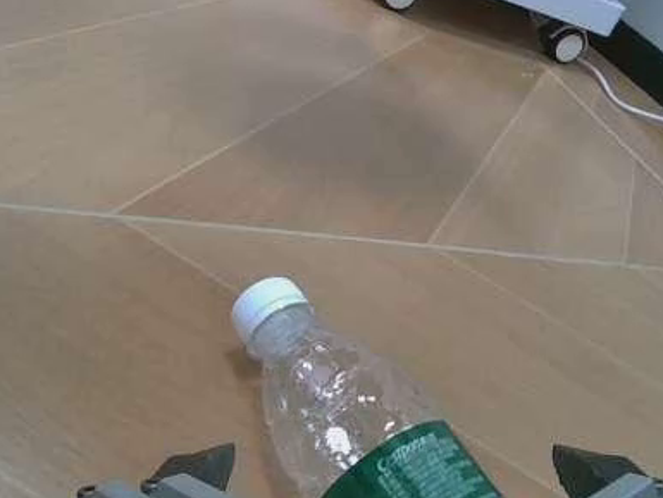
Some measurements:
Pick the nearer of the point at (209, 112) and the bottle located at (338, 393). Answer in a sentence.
Comparing the point at (209, 112) with the bottle located at (338, 393), the nearer to the camera is the bottle located at (338, 393).
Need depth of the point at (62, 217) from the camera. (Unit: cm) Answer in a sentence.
The distance between the lens and the point at (62, 217) is 33.5 centimetres.
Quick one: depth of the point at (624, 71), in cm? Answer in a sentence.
Measured from the camera, the point at (624, 71) is 106.4 centimetres away.
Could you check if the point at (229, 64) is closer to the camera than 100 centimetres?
Yep
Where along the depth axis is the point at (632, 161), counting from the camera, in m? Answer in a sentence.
The point at (632, 161) is at a depth of 0.749 metres.
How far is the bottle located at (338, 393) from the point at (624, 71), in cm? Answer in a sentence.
Taking depth into account, the bottle located at (338, 393) and the point at (624, 71) are 100.1 centimetres apart.
